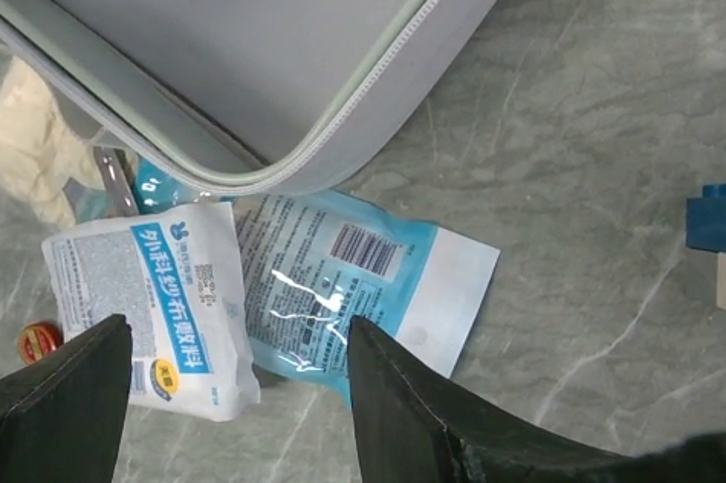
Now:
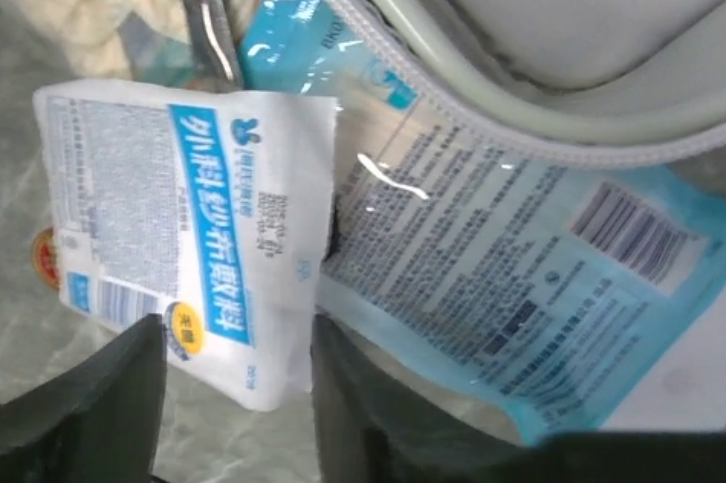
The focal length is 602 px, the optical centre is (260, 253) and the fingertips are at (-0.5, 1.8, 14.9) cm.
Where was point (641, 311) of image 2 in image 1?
[379, 294]
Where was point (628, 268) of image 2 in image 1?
[365, 269]
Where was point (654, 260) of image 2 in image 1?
[379, 262]
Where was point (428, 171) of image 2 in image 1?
[247, 237]
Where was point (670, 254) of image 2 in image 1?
[387, 257]
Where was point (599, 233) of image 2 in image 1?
[345, 252]
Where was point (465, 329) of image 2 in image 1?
[288, 330]
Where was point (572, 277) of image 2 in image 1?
[336, 281]
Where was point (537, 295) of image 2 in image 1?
[320, 297]
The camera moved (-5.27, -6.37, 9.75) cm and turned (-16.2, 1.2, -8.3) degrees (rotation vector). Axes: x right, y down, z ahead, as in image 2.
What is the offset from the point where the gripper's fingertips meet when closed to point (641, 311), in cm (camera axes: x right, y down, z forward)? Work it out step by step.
Match in image 1: (379, 294)
Lens distortion: small
Corrected for the turn = (379, 294) rotated by (16.2, -1.2, 8.3) degrees = (373, 139)
Shift in x = 373 - 641 = -268 px
Pixels from centre = 373 - 260 = 113 px
Depth = (focal length * move right - pixels from centre * move ahead) / shift = (602 * (-5.27) - 113 * 9.75) / (-268) = (-3172.54 - 1101.75) / (-268) = -4274.29 / (-268) = 15.9 cm
Right of the camera = (x - centre x) * depth / focal length = (641 - 260) * 15.9 / 602 = 10.1 cm
Down from the camera = (y - centre y) * depth / focal length = (311 - 253) * 15.9 / 602 = 1.5 cm
From the fingertips = (right, down, depth) - fingertips = (10.1, 1.5, 15.9) - (-0.5, 1.8, 14.9) = (10.6, -0.3, 1.0) cm
Between the fingers? no
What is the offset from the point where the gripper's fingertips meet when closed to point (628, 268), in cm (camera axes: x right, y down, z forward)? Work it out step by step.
Match in image 1: (365, 269)
Lens distortion: small
Corrected for the turn = (365, 269) rotated by (16.2, -1.2, 8.3) degrees = (364, 111)
Shift in x = 364 - 628 = -264 px
Pixels from centre = 364 - 260 = 104 px
Depth = (focal length * move right - pixels from centre * move ahead) / shift = (602 * (-5.27) - 104 * 9.75) / (-264) = (-3172.54 - 1014) / (-264) = -4186.54 / (-264) = 15.9 cm
Right of the camera = (x - centre x) * depth / focal length = (628 - 260) * 15.9 / 602 = 9.7 cm
Down from the camera = (y - centre y) * depth / focal length = (268 - 253) * 15.9 / 602 = 0.4 cm
From the fingertips = (right, down, depth) - fingertips = (9.7, 0.4, 15.9) - (-0.5, 1.8, 14.9) = (10.2, -1.4, 1.0) cm
Between the fingers? no
